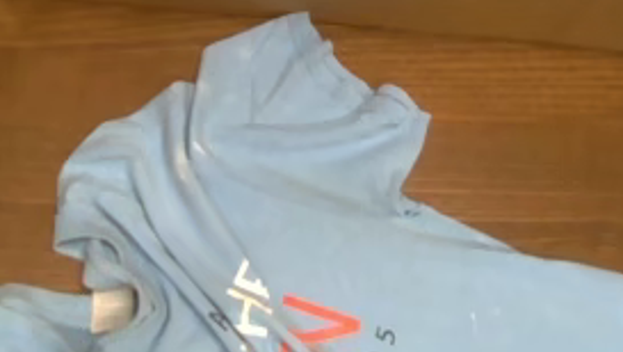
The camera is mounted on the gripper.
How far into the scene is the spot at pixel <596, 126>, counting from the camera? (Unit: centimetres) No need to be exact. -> Roughly 62 centimetres from the viewpoint.
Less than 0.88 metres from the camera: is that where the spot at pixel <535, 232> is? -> yes
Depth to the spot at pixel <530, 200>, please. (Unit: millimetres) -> Its depth is about 584 millimetres.
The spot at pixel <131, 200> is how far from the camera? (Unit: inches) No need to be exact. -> The camera is 20 inches from the spot at pixel <131, 200>.
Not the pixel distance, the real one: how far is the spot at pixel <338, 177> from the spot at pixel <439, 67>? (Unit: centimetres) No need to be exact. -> Best guess: 13 centimetres.
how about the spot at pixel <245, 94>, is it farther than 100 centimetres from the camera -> no
